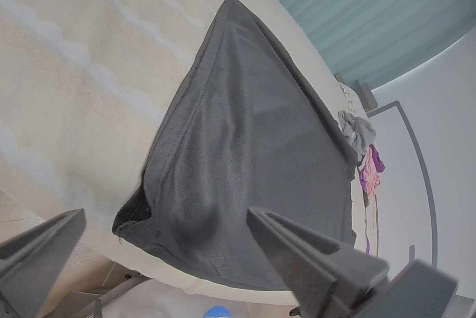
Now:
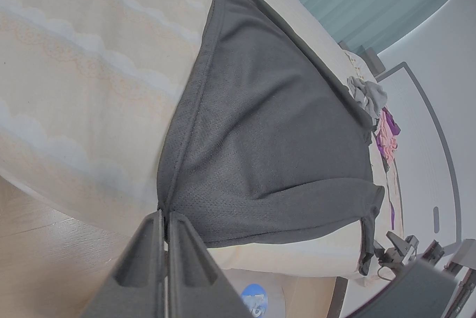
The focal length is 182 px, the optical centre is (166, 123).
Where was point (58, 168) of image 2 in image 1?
[25, 180]
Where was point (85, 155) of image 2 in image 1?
[53, 172]
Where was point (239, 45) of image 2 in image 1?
[233, 71]
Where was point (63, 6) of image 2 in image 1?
[56, 8]
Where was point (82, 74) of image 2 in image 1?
[62, 86]
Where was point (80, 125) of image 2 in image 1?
[52, 140]
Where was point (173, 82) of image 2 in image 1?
[156, 105]
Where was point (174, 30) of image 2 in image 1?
[167, 48]
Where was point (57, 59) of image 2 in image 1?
[40, 66]
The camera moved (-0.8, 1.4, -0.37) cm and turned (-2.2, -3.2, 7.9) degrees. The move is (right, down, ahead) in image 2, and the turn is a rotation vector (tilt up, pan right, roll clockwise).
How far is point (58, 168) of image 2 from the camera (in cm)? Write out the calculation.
In image 1: (25, 180)
Lens distortion: too large to triangulate
Depth by eye: about 9.9 cm
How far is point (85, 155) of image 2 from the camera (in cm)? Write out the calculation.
In image 1: (53, 172)
Lens distortion: too large to triangulate
Depth by eye: about 10.3 cm
